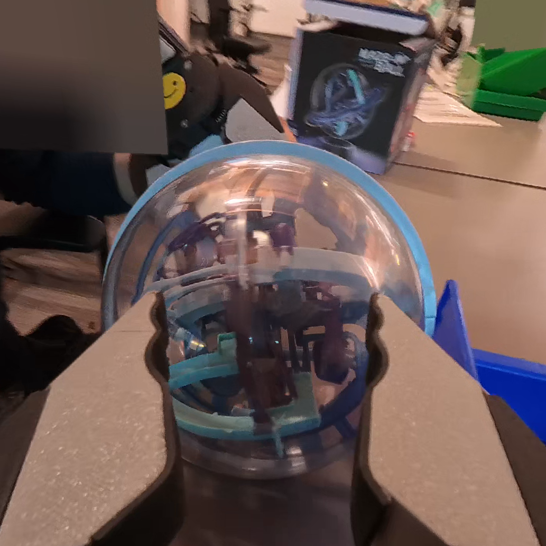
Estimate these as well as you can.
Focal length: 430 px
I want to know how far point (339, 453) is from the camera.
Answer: 15.6 centimetres
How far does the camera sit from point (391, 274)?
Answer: 15.6 centimetres
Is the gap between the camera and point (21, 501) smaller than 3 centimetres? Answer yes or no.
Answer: no
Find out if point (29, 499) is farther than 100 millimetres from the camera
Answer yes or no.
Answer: no
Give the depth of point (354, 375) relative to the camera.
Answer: 15.4 centimetres
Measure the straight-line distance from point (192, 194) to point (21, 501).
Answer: 12.1 centimetres
